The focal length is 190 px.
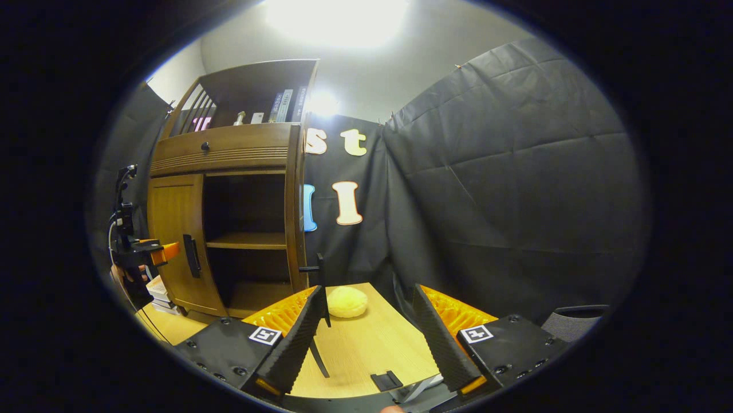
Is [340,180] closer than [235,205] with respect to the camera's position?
No

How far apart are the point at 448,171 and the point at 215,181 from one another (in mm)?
938

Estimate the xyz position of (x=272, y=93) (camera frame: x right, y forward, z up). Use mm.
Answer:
(-452, 622, 633)

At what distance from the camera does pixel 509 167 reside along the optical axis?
469 millimetres

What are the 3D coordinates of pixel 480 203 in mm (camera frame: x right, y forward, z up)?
(417, 597, 29)

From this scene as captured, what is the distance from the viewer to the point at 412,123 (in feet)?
3.493

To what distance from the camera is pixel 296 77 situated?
21.98 inches

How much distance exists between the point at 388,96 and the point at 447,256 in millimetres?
1646

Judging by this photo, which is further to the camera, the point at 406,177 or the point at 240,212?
the point at 406,177

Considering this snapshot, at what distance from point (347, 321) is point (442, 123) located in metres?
1.109

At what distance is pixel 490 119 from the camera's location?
1.666 ft

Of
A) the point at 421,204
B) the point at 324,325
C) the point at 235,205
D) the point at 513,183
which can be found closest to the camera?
the point at 513,183

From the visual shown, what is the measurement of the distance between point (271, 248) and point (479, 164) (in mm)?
770

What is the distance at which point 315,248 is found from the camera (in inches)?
46.21

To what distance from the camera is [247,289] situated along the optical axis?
2.061ft

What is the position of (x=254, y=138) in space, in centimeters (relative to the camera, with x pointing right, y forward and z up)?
(-31.8, 41.0, 22.9)

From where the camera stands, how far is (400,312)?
102.6 cm

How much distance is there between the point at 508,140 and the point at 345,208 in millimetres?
1067

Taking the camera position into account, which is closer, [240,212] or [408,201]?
[240,212]

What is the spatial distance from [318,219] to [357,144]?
0.761 metres

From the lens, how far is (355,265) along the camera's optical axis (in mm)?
1296

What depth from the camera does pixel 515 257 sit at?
0.449 meters

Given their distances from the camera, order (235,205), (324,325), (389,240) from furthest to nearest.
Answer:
(389,240), (235,205), (324,325)
